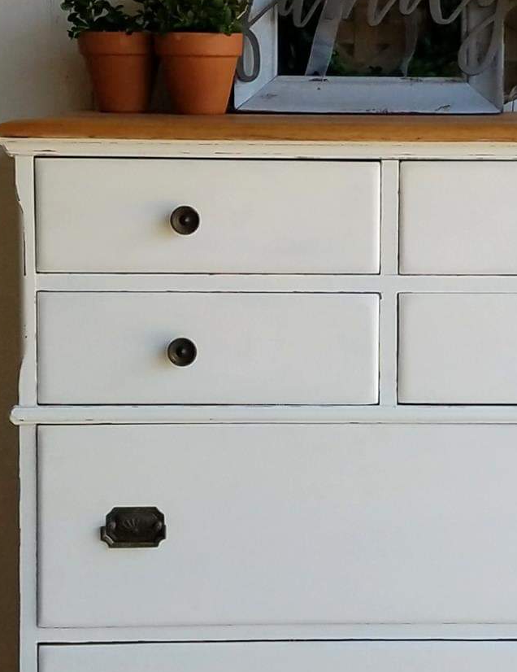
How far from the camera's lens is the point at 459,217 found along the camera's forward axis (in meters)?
1.93

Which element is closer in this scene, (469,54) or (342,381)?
(342,381)

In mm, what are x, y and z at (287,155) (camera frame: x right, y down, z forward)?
(35, -213, 1941)

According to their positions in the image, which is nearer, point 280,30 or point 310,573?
point 310,573

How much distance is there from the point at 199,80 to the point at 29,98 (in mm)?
406

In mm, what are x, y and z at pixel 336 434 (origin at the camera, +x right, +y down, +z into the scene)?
(95, 119, 1945)

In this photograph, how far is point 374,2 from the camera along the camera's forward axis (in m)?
2.38

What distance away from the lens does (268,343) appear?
1.94 meters

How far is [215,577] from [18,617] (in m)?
0.65

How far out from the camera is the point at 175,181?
1949mm

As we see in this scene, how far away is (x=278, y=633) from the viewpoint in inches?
77.1

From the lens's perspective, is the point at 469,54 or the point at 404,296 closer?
the point at 404,296

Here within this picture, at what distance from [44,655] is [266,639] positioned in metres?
0.27

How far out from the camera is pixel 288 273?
6.37 feet

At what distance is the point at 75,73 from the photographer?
8.13ft

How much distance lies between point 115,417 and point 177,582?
0.22 m

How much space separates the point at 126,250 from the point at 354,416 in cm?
34

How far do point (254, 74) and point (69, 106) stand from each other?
298 mm

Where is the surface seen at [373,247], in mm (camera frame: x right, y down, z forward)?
(138, -105, 1938)

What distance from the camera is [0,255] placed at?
8.21 ft

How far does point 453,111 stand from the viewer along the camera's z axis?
234 centimetres
